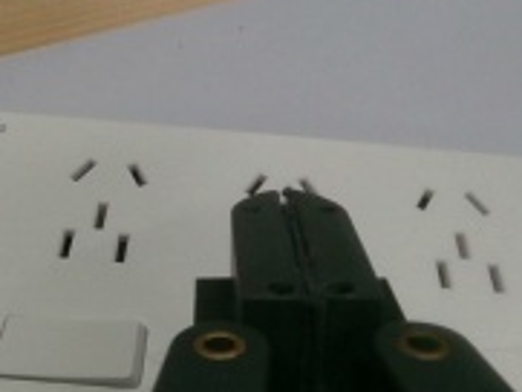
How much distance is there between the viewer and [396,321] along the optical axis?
0.258 ft

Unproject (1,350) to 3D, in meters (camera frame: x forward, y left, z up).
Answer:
(0.121, 0.052, -0.031)

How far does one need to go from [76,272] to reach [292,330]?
0.239ft

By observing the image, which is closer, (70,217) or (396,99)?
(70,217)

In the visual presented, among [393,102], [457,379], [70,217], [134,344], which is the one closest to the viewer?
[457,379]

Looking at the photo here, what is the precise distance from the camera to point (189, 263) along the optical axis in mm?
142

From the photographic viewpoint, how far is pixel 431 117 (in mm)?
226

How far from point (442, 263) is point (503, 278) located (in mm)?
14

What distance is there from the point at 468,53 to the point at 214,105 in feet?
0.356

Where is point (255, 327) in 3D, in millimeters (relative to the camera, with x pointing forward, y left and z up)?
(79, 1, -17)

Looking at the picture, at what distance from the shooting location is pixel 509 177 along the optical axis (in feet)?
0.574

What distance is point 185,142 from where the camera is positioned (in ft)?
0.552

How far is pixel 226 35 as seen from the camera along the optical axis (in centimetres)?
24.3

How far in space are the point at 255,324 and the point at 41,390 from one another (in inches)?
2.41

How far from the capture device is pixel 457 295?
0.480 feet

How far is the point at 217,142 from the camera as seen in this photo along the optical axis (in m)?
0.170

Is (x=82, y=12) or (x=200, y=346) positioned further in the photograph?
(x=82, y=12)
